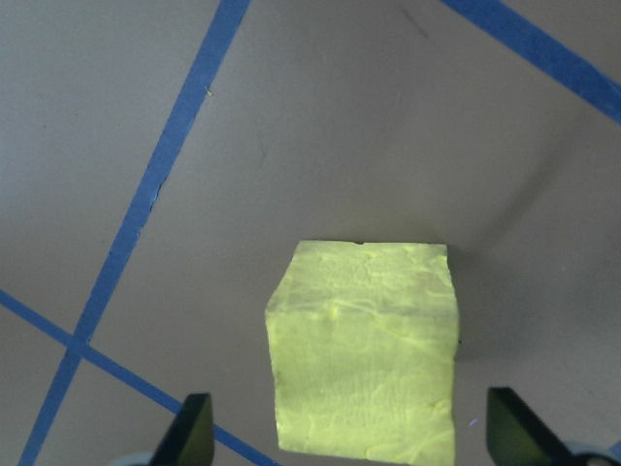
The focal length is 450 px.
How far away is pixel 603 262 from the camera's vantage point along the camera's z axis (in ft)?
0.572

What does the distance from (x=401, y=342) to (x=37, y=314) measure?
21.0 centimetres

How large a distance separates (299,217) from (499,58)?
0.097 metres

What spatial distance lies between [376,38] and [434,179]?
5.7 centimetres

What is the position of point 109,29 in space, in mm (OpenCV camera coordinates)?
(-82, -81, 180)

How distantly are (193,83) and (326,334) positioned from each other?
11.4 centimetres

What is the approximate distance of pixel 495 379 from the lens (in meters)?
0.203

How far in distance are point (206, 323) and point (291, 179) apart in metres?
0.089

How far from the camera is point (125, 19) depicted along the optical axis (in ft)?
0.580

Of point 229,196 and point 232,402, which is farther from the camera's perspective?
point 232,402

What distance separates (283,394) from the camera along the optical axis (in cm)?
14.9

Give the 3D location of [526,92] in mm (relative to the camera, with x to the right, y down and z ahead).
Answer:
(75, -49, 158)

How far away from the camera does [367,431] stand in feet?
0.485

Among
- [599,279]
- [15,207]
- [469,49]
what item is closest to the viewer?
[469,49]

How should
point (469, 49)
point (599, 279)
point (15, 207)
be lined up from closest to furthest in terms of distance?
point (469, 49) < point (599, 279) < point (15, 207)

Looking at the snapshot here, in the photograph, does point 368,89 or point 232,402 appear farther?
point 232,402

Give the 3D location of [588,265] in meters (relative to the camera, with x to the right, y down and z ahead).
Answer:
(0.108, 0.013, 0.176)

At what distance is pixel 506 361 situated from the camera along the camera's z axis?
199 mm

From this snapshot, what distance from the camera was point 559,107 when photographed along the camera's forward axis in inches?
6.21

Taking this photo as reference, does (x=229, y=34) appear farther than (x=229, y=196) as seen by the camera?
No

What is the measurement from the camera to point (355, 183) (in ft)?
0.599

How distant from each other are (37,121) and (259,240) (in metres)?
0.113

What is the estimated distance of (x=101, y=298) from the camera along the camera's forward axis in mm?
232
